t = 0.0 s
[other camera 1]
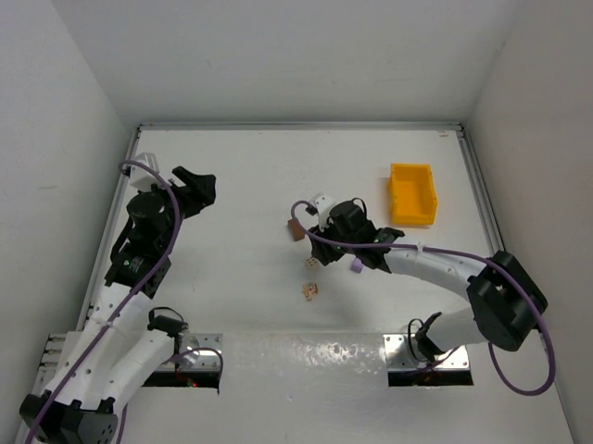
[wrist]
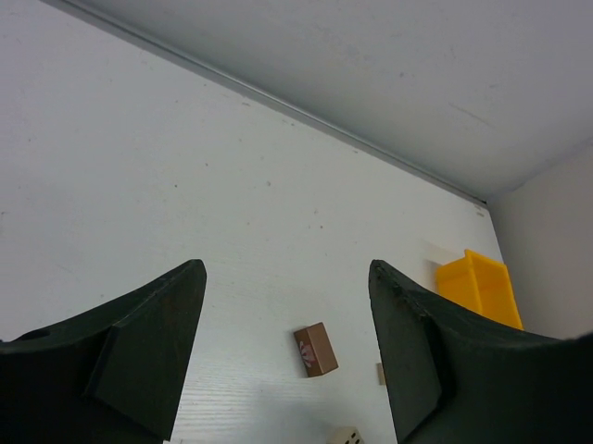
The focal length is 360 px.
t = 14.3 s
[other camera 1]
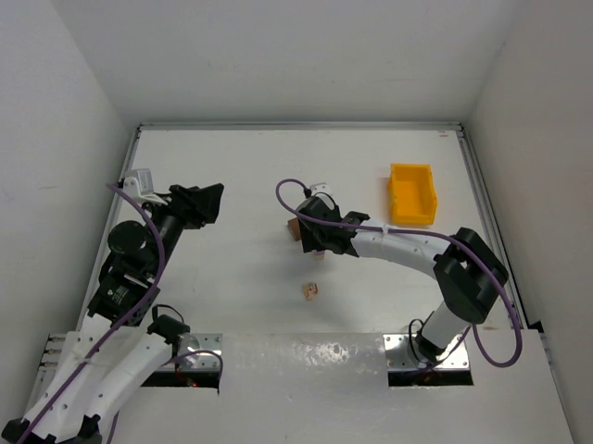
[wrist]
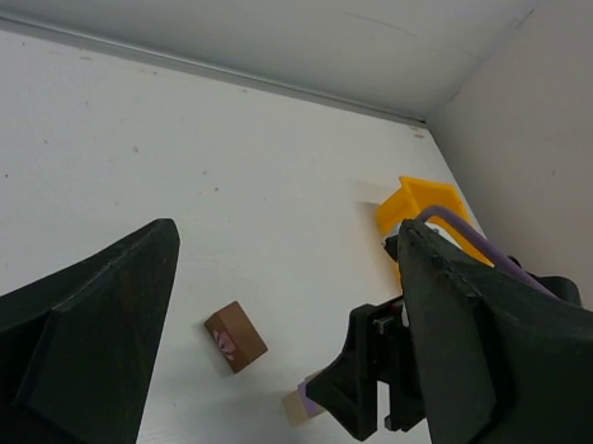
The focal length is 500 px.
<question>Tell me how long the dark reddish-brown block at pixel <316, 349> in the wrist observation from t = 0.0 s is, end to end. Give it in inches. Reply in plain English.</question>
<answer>I'd guess 2.2 in.</answer>
